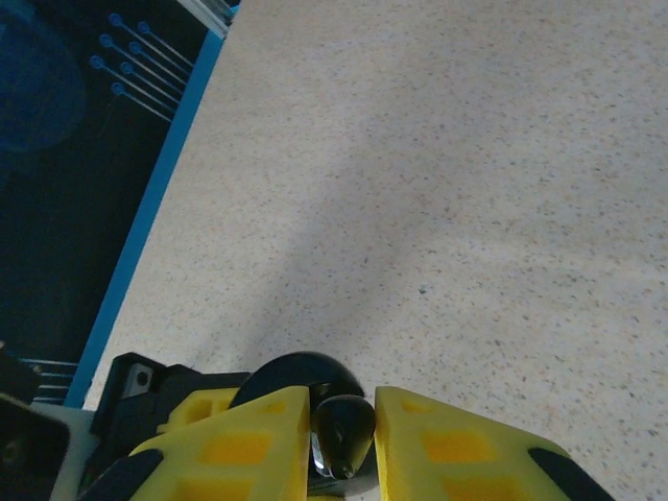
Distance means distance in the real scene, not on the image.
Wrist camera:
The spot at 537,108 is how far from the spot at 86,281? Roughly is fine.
Approximately 26 in.

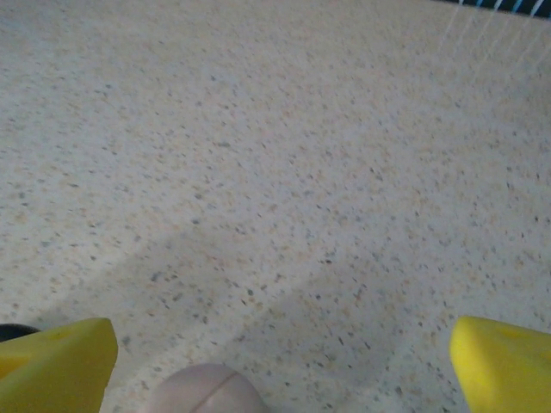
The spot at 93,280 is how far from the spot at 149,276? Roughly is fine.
Approximately 1 in.

